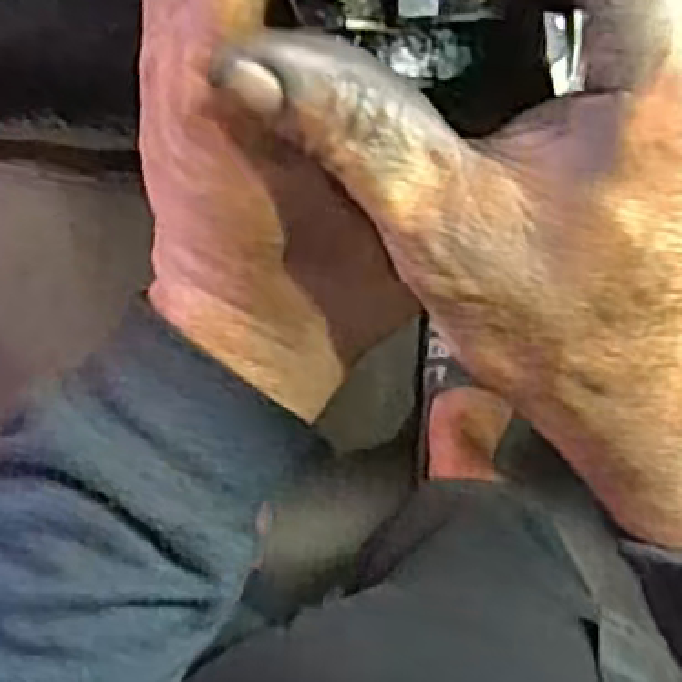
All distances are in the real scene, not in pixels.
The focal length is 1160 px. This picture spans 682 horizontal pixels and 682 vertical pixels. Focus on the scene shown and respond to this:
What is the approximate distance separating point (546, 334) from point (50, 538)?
5.26 inches

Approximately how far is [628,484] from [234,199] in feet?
0.354

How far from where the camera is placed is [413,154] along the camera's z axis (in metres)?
0.230

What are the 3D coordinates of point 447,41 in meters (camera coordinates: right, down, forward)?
(0.023, -0.064, 0.242)

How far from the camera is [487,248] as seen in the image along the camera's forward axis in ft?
0.741

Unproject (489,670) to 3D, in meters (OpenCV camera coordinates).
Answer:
(0.070, 0.150, 0.565)

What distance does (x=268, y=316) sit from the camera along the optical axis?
286 mm

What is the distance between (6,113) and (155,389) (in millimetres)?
272

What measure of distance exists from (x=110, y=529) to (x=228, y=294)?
6.2cm

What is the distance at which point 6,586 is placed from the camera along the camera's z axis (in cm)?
29.2

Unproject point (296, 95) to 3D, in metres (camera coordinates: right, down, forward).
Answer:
(-0.009, -0.049, 0.227)

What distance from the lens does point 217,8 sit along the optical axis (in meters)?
0.241

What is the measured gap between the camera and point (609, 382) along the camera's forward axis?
0.236 metres

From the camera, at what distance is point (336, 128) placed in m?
0.230

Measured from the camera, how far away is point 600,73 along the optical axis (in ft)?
0.689

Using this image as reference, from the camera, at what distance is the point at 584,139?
0.214 meters

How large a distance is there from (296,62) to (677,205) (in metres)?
0.078
